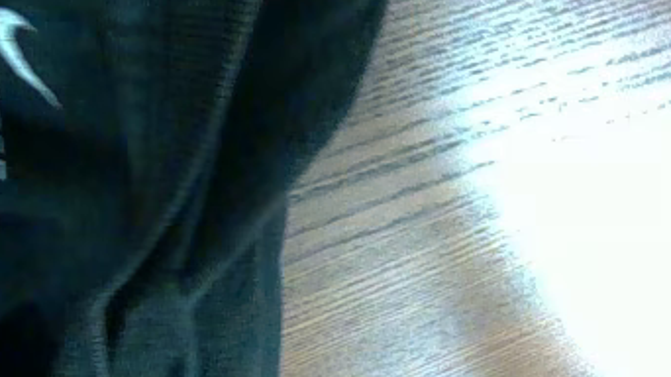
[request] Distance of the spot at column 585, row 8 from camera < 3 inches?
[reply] No
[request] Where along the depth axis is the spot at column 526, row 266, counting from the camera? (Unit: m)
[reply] 0.225 meters
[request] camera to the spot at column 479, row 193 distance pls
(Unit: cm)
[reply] 20.6 centimeters
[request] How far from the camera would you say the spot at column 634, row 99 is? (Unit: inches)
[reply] 8.3 inches
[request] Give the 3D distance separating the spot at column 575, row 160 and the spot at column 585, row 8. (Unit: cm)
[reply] 4.8 centimeters
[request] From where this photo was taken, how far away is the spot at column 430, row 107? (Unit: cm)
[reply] 18.8 centimeters
